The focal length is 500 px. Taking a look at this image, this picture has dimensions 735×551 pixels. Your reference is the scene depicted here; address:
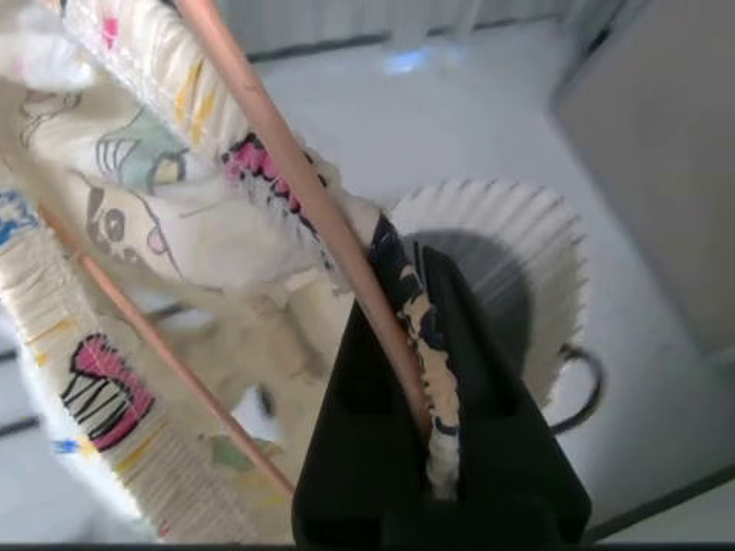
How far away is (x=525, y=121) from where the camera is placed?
4.685ft

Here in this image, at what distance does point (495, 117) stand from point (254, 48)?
0.680m

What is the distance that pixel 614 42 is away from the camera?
119.1cm

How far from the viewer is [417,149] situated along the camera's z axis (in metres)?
1.325

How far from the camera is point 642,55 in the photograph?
3.748 ft

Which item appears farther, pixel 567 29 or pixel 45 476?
pixel 567 29

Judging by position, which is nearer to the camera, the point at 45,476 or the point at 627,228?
the point at 45,476

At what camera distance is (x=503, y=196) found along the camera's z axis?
2.668ft

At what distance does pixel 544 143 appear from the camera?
1.410m

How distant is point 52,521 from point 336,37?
1.268 metres

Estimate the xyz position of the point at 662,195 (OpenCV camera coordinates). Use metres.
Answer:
(0.719, -0.196, 1.207)

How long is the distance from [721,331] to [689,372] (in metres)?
0.125

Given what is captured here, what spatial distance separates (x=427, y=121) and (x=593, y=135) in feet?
1.462

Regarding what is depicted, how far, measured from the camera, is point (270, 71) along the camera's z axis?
130.9cm

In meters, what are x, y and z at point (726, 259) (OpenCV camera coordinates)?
(0.810, -0.036, 1.114)

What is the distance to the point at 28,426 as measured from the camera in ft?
3.059

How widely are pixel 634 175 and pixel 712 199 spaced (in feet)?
0.664

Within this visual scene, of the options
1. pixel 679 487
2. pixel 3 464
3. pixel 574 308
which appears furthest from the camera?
pixel 679 487

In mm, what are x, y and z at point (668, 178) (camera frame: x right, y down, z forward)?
(715, -231, 1177)

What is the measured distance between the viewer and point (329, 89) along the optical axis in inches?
52.20

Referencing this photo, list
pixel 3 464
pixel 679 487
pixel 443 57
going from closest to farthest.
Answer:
pixel 3 464, pixel 679 487, pixel 443 57

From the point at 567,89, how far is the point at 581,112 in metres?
0.080

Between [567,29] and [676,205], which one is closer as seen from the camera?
[676,205]
